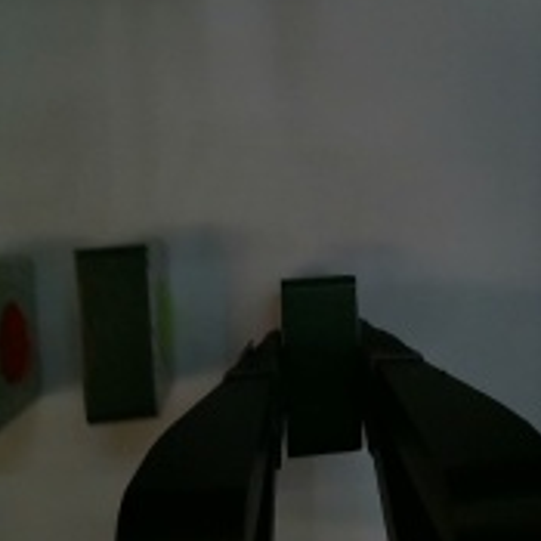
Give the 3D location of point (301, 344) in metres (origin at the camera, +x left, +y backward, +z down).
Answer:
(-0.008, -0.127, 0.015)

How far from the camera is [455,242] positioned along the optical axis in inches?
6.71

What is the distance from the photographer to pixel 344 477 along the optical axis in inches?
6.73

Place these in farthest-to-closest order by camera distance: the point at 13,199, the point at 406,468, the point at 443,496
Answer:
the point at 13,199 → the point at 406,468 → the point at 443,496

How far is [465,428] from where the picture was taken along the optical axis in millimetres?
83

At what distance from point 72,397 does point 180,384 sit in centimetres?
3.6

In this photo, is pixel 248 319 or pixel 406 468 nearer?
pixel 406 468

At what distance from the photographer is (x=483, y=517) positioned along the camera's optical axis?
2.68 inches

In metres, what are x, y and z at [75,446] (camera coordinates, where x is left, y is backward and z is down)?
(0.066, -0.164, 0.045)

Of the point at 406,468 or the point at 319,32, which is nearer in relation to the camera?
the point at 406,468

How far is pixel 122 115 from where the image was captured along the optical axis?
0.162m

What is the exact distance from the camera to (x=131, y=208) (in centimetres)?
16.3

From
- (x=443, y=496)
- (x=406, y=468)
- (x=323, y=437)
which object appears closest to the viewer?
(x=443, y=496)

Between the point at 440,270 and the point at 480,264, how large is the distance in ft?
0.050

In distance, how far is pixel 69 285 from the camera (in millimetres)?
162

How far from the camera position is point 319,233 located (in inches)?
6.58

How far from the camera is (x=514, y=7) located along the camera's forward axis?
16.9cm

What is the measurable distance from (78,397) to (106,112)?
0.071 metres

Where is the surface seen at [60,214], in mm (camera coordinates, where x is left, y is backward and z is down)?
(68, -161, -13)

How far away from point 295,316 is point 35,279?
0.090 m

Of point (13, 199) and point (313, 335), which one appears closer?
point (313, 335)

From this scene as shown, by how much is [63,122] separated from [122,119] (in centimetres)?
1.8
